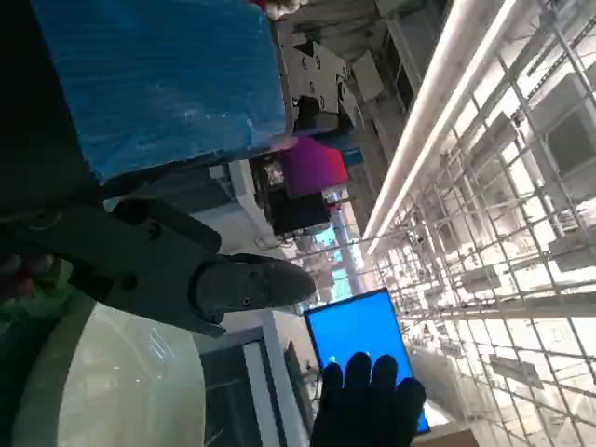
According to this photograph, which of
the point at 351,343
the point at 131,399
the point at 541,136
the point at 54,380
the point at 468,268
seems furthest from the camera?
the point at 468,268

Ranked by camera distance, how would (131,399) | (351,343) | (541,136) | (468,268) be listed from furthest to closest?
(468,268)
(541,136)
(351,343)
(131,399)

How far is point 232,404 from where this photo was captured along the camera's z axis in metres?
1.629

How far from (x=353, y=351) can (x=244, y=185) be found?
2.759 ft

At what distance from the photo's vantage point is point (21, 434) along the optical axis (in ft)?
0.712

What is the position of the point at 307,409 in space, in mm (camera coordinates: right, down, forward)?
(46, 763, 1511)

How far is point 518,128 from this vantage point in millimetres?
3357

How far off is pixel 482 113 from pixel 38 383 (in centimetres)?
426.1

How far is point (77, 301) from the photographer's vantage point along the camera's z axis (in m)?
0.303

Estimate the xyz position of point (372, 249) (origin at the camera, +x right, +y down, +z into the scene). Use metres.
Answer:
(1.222, 0.378, 5.942)

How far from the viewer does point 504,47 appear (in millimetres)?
3184

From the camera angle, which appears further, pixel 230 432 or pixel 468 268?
pixel 468 268

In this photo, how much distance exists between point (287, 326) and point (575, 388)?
3.492 meters

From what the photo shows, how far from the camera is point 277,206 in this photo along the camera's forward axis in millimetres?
2224

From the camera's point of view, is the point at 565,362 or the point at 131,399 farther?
the point at 565,362

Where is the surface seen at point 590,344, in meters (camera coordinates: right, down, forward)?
(2.588, 1.041, 3.183)

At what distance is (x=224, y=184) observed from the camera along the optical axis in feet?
5.414

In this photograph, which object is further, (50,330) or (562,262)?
(562,262)

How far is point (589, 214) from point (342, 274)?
10.940ft

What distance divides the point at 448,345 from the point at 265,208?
4.740m

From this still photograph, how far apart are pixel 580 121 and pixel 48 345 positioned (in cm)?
346.6

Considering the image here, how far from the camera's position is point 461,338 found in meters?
5.317

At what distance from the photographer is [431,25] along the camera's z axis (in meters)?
4.295
